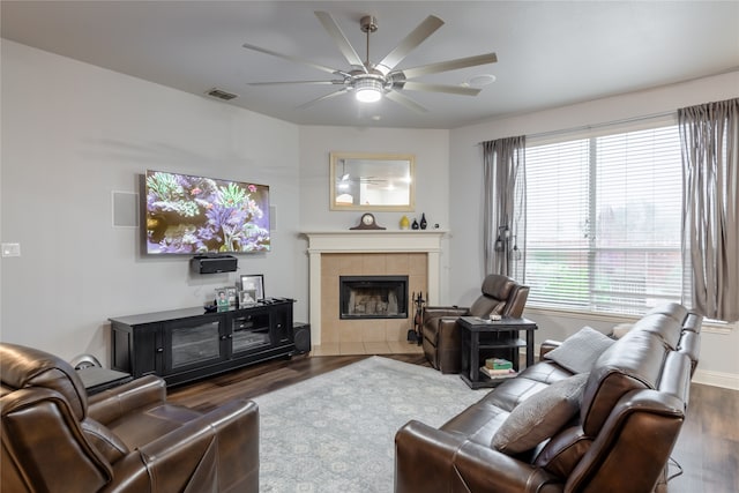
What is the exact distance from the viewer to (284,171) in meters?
5.20

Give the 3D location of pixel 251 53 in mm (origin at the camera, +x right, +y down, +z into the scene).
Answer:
(-984, -1603, 3248)

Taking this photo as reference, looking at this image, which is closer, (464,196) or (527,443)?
(527,443)

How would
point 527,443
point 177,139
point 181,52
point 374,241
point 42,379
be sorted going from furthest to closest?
point 374,241, point 177,139, point 181,52, point 527,443, point 42,379

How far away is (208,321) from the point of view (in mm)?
3848

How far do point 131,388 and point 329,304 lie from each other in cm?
336

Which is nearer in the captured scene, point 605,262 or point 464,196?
point 605,262

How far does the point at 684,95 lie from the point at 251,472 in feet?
15.9

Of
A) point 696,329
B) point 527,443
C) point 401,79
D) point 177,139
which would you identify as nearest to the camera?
point 527,443

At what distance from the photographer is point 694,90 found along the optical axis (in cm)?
377

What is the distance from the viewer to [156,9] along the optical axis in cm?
262

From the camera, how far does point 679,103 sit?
152 inches

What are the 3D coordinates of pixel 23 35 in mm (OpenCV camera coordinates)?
(-2588, -1581, 2924)

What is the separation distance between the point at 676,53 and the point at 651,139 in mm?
1043

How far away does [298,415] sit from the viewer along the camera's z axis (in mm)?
2973

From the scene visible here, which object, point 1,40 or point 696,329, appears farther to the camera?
point 1,40

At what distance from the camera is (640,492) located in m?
1.07

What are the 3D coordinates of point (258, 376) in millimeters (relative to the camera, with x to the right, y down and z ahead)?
(-1116, 1307, 3914)

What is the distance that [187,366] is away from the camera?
3648 mm

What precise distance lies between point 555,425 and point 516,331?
2655 millimetres

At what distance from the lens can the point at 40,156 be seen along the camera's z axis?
3164mm

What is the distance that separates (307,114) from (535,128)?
2.81 m

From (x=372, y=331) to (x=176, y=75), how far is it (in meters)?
3.76
